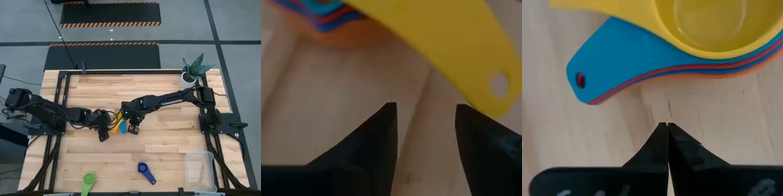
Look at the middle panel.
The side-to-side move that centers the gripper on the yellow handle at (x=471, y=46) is 1.3 cm to the right.
